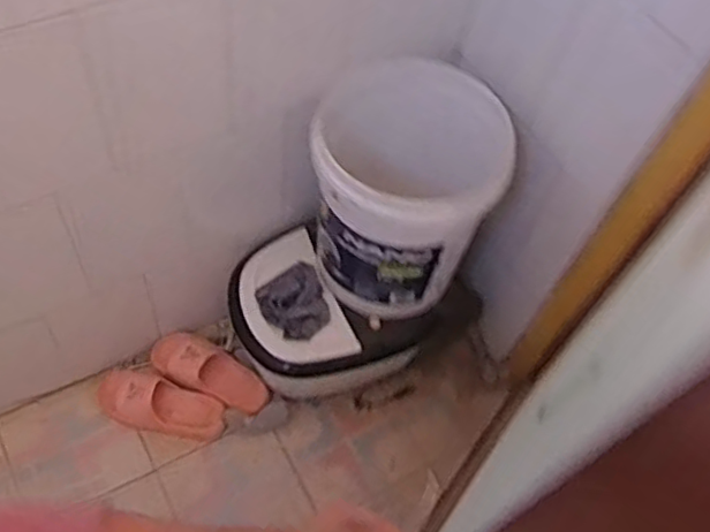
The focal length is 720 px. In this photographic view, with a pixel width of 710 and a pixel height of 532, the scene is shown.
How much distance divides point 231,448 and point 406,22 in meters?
0.961

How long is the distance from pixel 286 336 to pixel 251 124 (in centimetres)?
43.1

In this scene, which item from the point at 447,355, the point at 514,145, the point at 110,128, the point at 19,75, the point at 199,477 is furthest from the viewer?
the point at 447,355

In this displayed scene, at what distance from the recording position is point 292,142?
1.326 m

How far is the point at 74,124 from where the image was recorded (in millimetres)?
1024

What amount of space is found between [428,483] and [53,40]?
1218mm

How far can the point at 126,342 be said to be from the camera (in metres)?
1.618

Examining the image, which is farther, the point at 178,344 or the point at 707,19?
the point at 178,344

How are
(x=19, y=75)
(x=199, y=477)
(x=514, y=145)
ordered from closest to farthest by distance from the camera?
(x=19, y=75) < (x=514, y=145) < (x=199, y=477)

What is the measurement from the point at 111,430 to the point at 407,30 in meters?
1.048

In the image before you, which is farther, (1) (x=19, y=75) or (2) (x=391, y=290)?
(2) (x=391, y=290)

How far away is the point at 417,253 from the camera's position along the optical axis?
4.007 feet

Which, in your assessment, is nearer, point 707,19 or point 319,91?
point 707,19

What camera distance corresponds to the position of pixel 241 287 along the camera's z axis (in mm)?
1478

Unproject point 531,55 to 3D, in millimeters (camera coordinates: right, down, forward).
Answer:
(296, -354, 1236)

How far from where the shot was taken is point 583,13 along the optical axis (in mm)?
1126

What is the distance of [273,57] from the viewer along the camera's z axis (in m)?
1.131

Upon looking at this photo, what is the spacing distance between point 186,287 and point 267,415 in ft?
1.130

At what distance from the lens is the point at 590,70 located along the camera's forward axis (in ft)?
3.818

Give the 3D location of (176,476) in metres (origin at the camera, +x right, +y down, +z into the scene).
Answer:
(-0.391, 0.462, 1.542)

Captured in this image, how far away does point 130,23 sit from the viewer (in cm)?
92.9

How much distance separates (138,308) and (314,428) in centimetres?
48.8

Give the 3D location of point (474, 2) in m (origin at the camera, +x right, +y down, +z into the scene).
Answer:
(0.205, -0.455, 1.262)
